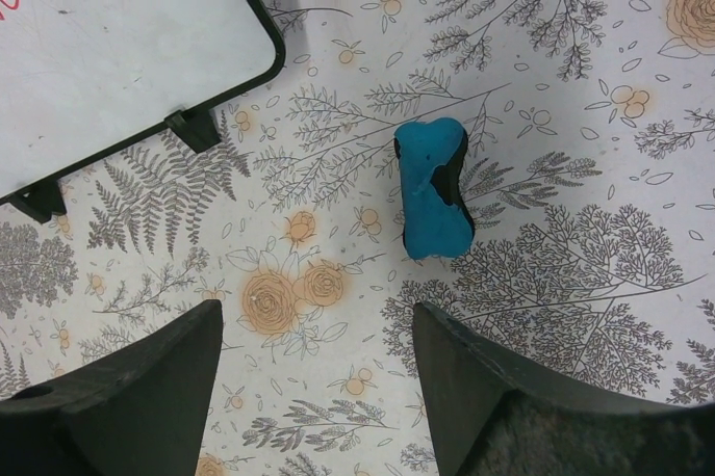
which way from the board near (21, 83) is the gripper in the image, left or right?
right
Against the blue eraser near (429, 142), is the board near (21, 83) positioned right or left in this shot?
left
